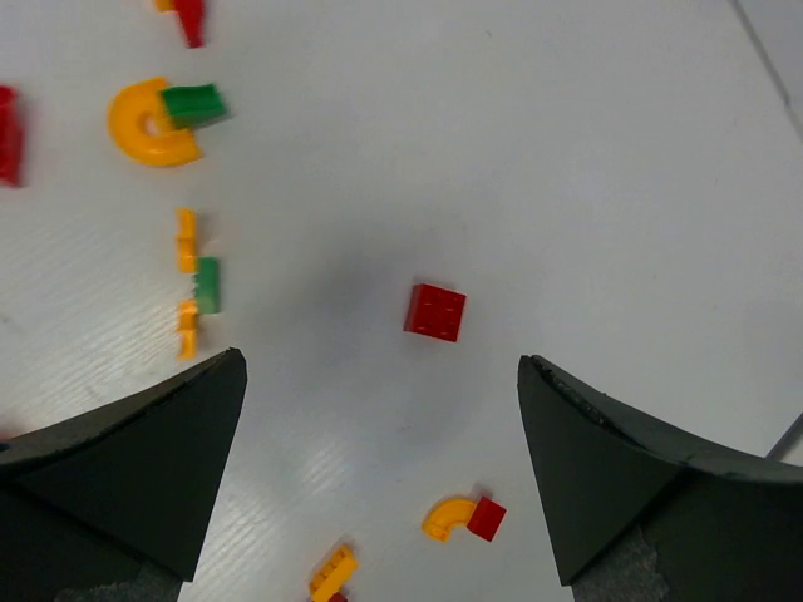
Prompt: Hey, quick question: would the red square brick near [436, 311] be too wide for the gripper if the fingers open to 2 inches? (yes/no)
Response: No.

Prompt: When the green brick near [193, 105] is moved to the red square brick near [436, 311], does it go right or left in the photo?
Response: Right.

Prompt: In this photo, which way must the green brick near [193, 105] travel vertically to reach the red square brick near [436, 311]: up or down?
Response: Down.

